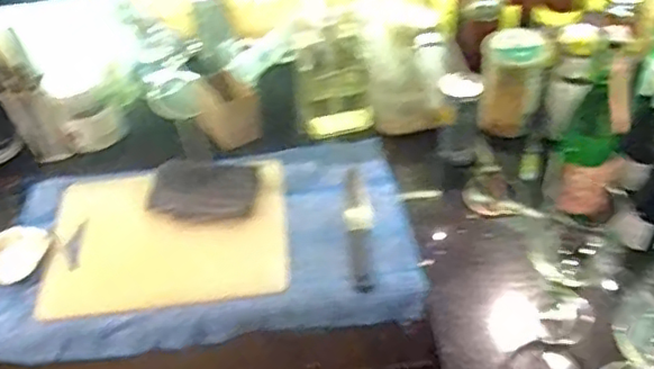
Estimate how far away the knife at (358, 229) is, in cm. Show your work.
Edge pixels: (358, 168), (358, 292)
True size across the view: about 18.2 cm
Size in the image = 292 - 168 = 124 px
Focal length: about 650 px
Distance = focal length * true size / size in the image = 650 * 18.2 / 124 = 95.4 cm
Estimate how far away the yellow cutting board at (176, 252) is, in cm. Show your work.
Edge pixels: (50, 254), (287, 224)
True size across the view: about 35.3 cm
Size in the image = sqrt((287 - 50)^2 + (254 - 224)^2) = 239 px
Distance = focal length * true size / size in the image = 650 * 35.3 / 239 = 96.0 cm
